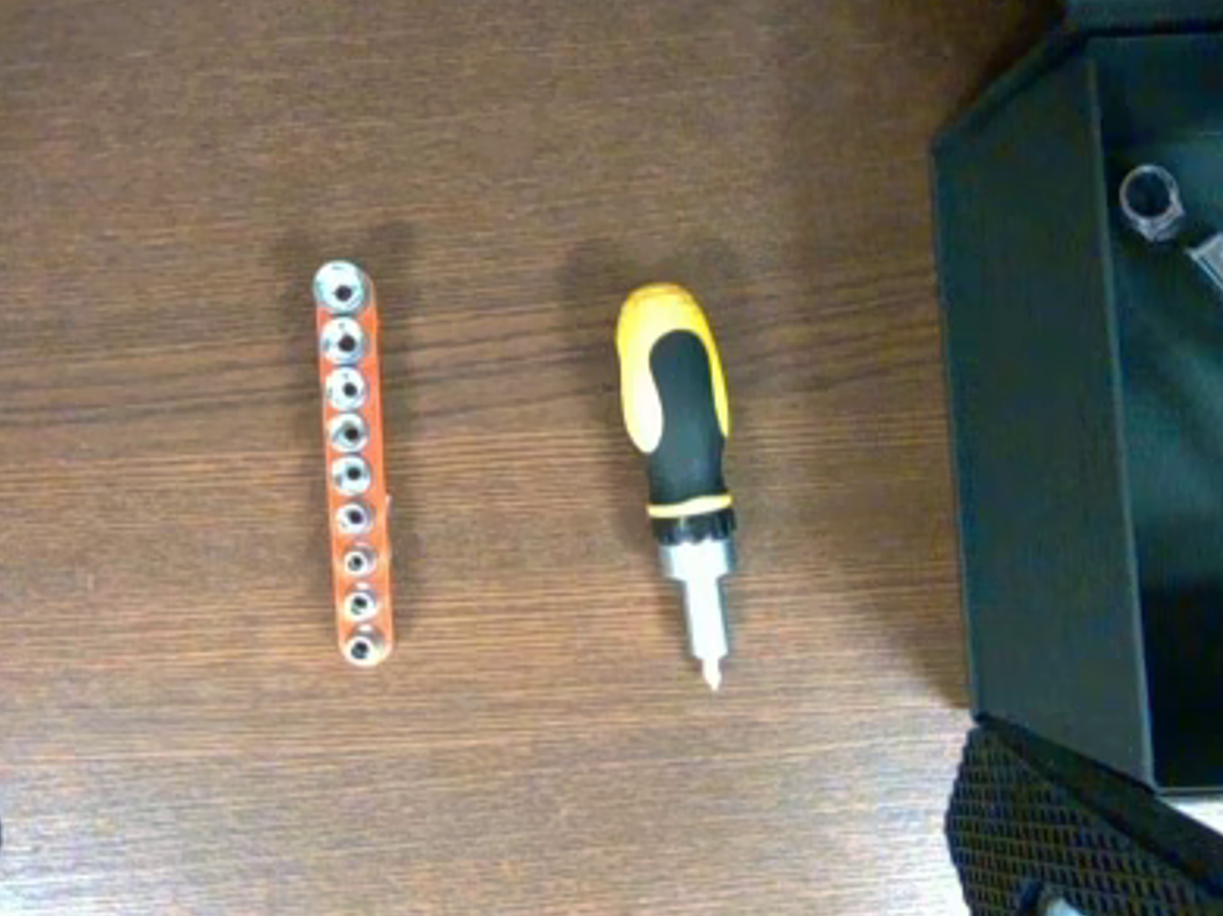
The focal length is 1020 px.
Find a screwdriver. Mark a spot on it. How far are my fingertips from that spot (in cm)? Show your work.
Where the fingertips would meet: pixel (469, 785), depth ~ 9.5 cm
Screwdriver: pixel (675, 387), depth ~ 28.7 cm
Forward = object depth - fingertip depth = 28.7 - 9.5 = 19.2 cm
Right of the fingertips ~ 5.6 cm
Down from the fingertips ~ -4.4 cm
Total distance = sqrt(forward**2 + right**2 + down**2) = sqrt(19.2**2 + 5.6**2 + (-4.4)**2) = 20.5 cm
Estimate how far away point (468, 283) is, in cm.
32.2
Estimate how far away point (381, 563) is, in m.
0.305
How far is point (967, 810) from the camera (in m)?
0.093
